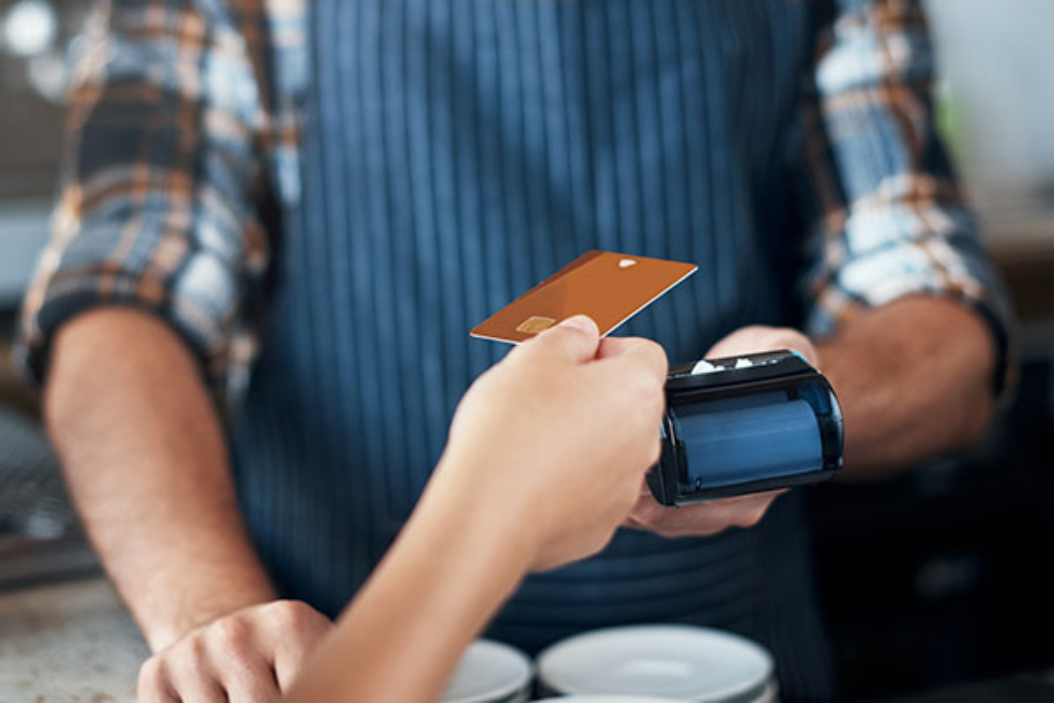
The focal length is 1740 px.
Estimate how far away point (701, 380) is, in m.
0.68
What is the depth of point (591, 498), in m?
0.62
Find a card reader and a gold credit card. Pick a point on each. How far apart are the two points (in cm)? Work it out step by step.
Card reader: at (745, 427), depth ≈ 67.4 cm
Gold credit card: at (587, 294), depth ≈ 68.6 cm
Gap across the image ≈ 8.0 cm
Depth gap = 68.6 − 67.4 = 1.2 cm
Total distance = √(gap across the image² + depth gap²) = √(8.0² + 1.2²) = 8.1 cm
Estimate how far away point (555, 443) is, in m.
0.60
